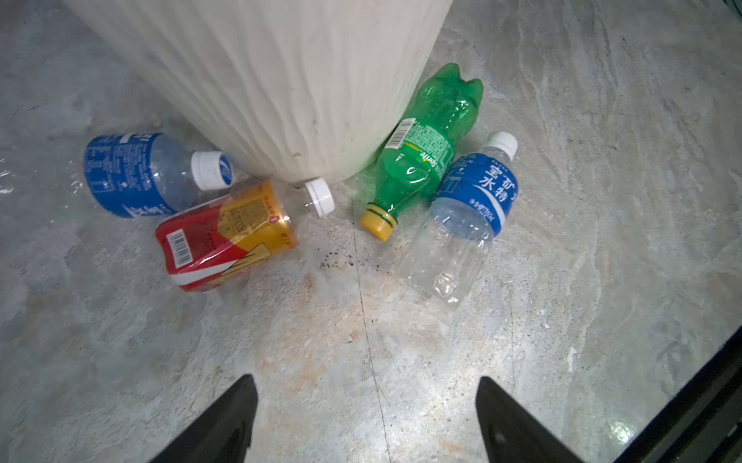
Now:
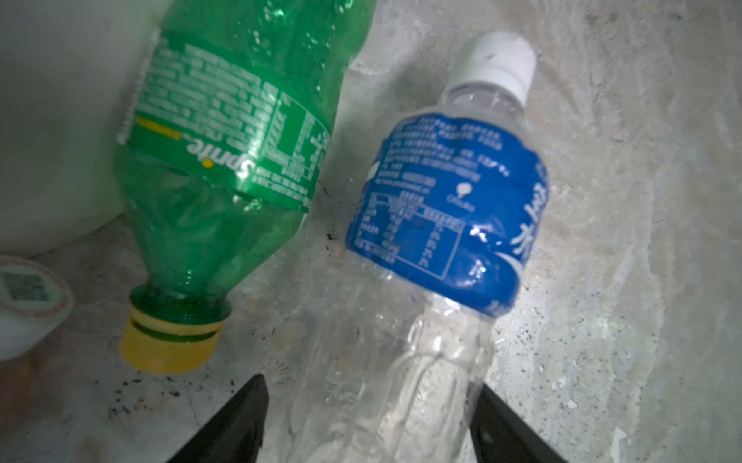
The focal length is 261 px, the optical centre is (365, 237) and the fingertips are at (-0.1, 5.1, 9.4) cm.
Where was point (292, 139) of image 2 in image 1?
[447, 159]
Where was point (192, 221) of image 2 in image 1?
[410, 177]
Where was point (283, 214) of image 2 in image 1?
[435, 183]
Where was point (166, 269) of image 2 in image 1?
[387, 193]
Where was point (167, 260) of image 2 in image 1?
[391, 189]
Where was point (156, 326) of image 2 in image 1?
[381, 212]
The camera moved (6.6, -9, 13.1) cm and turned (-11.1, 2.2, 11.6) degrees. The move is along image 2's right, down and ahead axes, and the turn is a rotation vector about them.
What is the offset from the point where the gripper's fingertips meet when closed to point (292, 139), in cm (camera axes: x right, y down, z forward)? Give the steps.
Match in image 1: (447, 159)
Lens distortion: small
Corrected for the turn = (447, 159) rotated by (11.1, -2.2, -11.6) degrees = (419, 86)
Parallax in x = 419 - 292 = 127 px
Pixels from centre = 419 - 365 = 54 px
Depth = (focal length * move right - pixels from centre * move ahead) / parallax = (261 * 6.6 - 54 * 13.1) / 127 = (1722.6 - 707.4) / 127 = 1015.2 / 127 = 8.0 cm
Right of the camera ~ -2.2 cm
Down from the camera ~ -2.8 cm
From the fingertips = (right, down, depth) - fingertips = (-2.2, -2.8, 8.0) - (-0.1, 5.1, 9.4) = (-2.1, -7.9, -1.4) cm
If I closed now, would that point be between the fingertips? no
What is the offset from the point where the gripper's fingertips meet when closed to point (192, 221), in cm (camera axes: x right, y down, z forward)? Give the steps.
Match in image 1: (410, 177)
Lens distortion: small
Corrected for the turn = (410, 177) rotated by (11.1, -2.2, -11.6) degrees = (383, 114)
Parallax in x = 383 - 192 = 191 px
Pixels from centre = 383 - 365 = 18 px
Depth = (focal length * move right - pixels from centre * move ahead) / parallax = (261 * 6.6 - 18 * 13.1) / 191 = (1722.6 - 235.8) / 191 = 1486.8 / 191 = 7.8 cm
Right of the camera = (x - centre x) * depth / focal length = (192 - 365) * 7.8 / 261 = -5.2 cm
Down from the camera = (y - centre y) * depth / focal length = (221 - 237) * 7.8 / 261 = -0.5 cm
From the fingertips = (right, down, depth) - fingertips = (-5.2, -0.5, 7.8) - (-0.1, 5.1, 9.4) = (-5.1, -5.6, -1.6) cm
If I closed now, would that point be between the fingertips? no
